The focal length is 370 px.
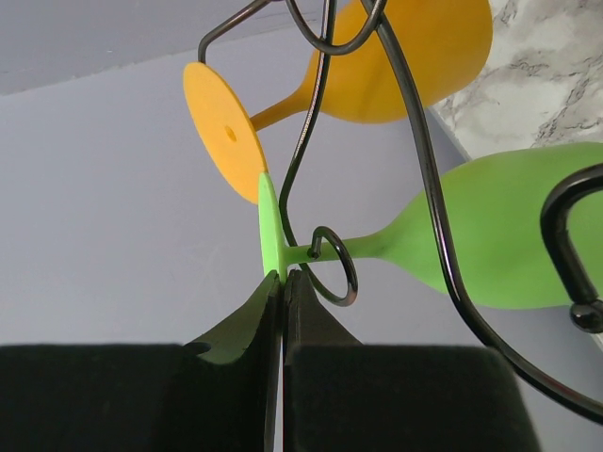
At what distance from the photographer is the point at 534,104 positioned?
383 mm

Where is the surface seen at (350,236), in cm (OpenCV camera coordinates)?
(5.7, 0.7, 45.9)

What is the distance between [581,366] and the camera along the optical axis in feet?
1.46

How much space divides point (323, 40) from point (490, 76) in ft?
1.24

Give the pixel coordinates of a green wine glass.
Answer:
(510, 225)

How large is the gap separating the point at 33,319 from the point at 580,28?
579 millimetres

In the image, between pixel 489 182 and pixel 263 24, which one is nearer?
pixel 489 182

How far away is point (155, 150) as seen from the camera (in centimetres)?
45.9

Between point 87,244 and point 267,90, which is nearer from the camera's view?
point 87,244

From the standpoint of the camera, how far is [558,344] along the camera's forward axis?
450 mm

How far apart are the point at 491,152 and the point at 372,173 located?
0.15 m

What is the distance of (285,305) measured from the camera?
0.352 feet

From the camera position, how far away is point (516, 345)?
0.44 meters

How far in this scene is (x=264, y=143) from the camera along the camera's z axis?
0.49m

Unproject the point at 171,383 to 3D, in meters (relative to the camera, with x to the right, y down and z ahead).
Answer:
(-0.011, 0.013, 0.032)

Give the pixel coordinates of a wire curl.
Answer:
[335, 266]

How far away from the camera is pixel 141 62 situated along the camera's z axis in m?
0.51

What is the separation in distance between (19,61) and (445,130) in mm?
544

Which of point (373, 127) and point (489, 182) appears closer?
point (489, 182)
